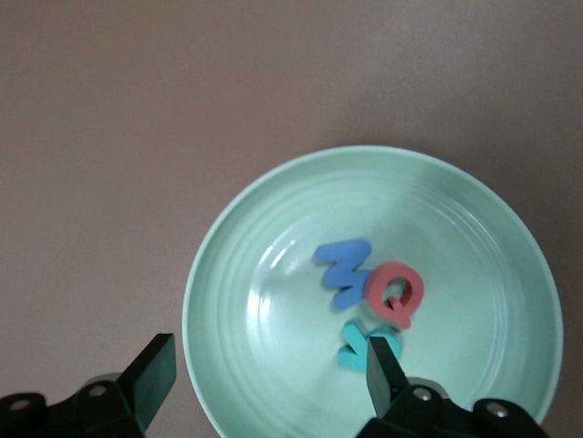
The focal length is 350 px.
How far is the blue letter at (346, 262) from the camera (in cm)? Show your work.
True size ≈ 3.6 cm
Edge pixels: (339, 242), (359, 300)
Size in pixels = √((359 − 339)² + (300 − 242)²) = 61 px
Depth = focal length × true size / size in pixels = 350 × 3.6 / 61 = 20.7 cm
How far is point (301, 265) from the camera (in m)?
0.211
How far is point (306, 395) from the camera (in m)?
0.213
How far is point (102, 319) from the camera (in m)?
0.234
